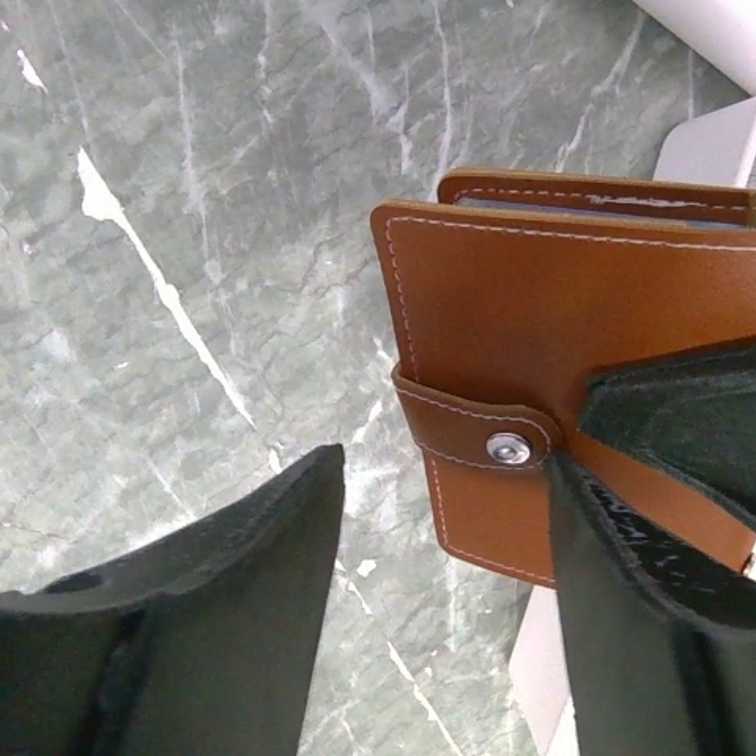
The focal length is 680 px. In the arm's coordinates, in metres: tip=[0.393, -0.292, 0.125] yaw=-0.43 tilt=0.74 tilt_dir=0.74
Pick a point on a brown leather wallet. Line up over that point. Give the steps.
Brown leather wallet: at (561, 276)
Spot straight below the gripper: (439, 454)
Error right in the picture ≈ 0.014 m
Error up in the picture ≈ 0.043 m
Picture right, in the arm's axes = (cos(yaw), sin(yaw)) = (cos(-0.43), sin(-0.43)) = (0.909, -0.417)
Picture up, in the arm's axes = (-sin(yaw), cos(yaw)) = (0.417, 0.909)
Move = error right × picture right + error up × picture up = 0.014 × (0.909, -0.417) + 0.043 × (0.417, 0.909) = (0.031, 0.033) m
Goal = tip + move = (0.393, -0.292) + (0.031, 0.033) = (0.424, -0.259) m
Distance to move = √(0.031² + 0.033²) = 0.045 m
Lined up to begin with (within 0.02 m)? 0.045 ≥ 0.02, so no
